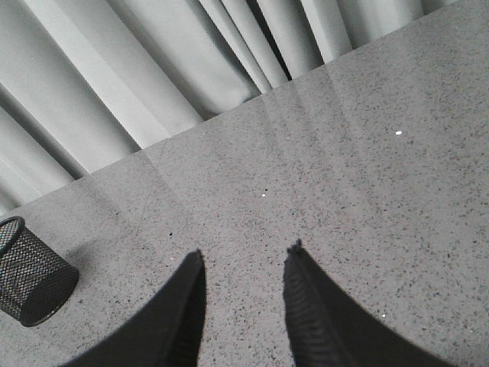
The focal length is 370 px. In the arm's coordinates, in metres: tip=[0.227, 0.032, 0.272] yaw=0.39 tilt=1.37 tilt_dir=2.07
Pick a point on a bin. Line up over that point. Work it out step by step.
Bin: pixel (27, 267)
Spot straight below the gripper: below the image
Offset right in the image ~ -0.326 m
Offset up in the image ~ 0.218 m
Image right, in the arm's axes = (cos(yaw), sin(yaw)) = (cos(0.39), sin(0.39)) = (0.925, 0.380)
Image up, in the arm's axes = (-sin(yaw), cos(yaw)) = (-0.380, 0.925)
Move = offset right * image right + offset up * image up = -0.326 * (0.925, 0.380) + 0.218 * (-0.380, 0.925) = (-0.384, 0.078) m
Target = tip + move = (0.227, 0.032) + (-0.384, 0.078) = (-0.157, 0.110) m
Length of the move = sqrt((-0.384)**2 + 0.078**2) = 0.392 m
Lined up already (within 0.02 m)? 0.392 >= 0.02, so no
